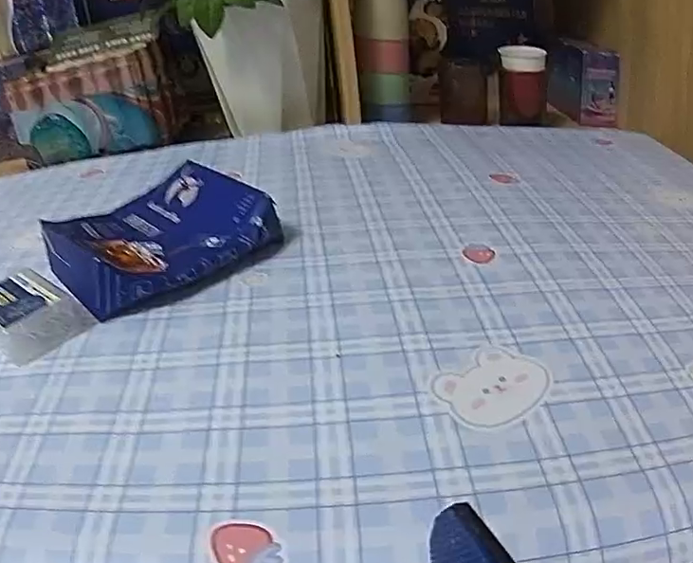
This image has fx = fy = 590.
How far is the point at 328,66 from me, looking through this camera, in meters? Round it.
0.74 m.

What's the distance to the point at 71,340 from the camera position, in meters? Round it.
0.33 m.

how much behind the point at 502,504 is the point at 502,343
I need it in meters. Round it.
0.10 m.

